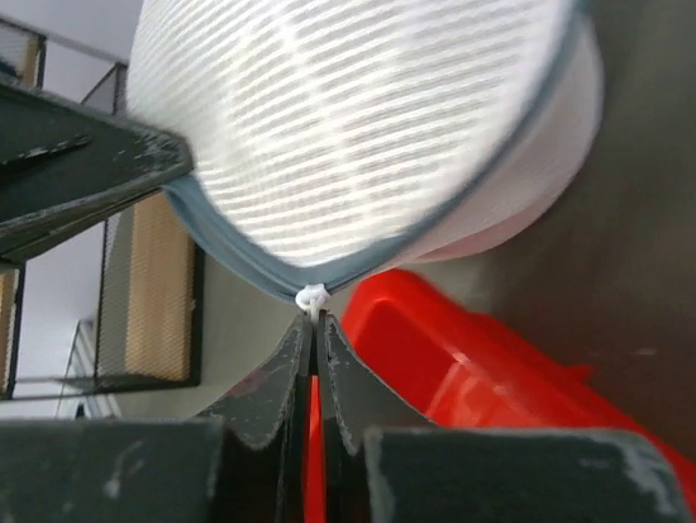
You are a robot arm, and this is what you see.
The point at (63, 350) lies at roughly 77 centimeters from the camera.
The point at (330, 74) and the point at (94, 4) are 63 centimeters apart.
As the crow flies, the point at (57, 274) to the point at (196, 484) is 81 centimeters.
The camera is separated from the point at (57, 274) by 72 centimeters.
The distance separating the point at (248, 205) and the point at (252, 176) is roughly 1 centimeter.
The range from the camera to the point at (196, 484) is 3 centimeters.
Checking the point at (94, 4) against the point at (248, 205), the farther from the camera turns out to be the point at (94, 4).
